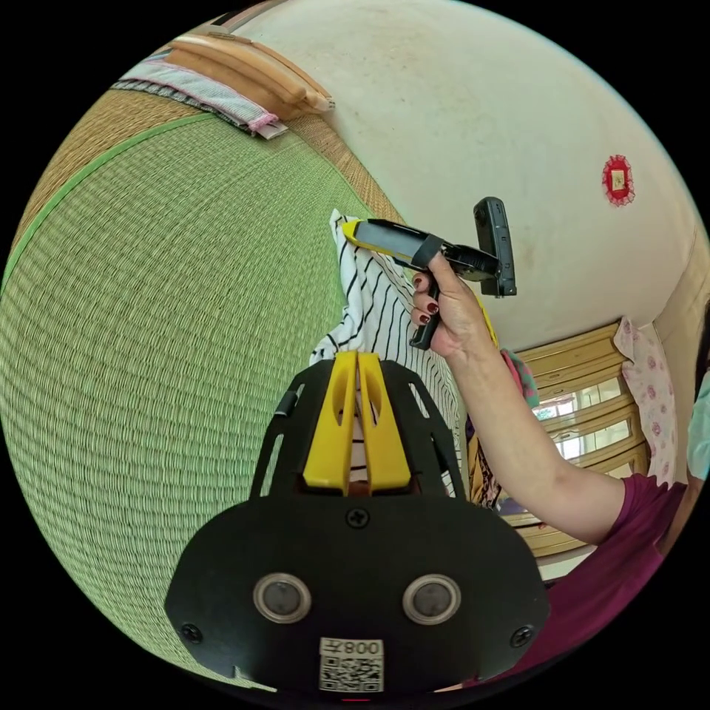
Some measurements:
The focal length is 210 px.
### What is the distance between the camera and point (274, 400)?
13.8 cm

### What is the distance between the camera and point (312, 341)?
18.5 cm

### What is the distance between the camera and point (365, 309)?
25.3 cm

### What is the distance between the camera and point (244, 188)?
14.3 cm

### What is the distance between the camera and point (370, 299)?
26.9 cm

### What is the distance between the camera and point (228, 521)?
4.2 cm

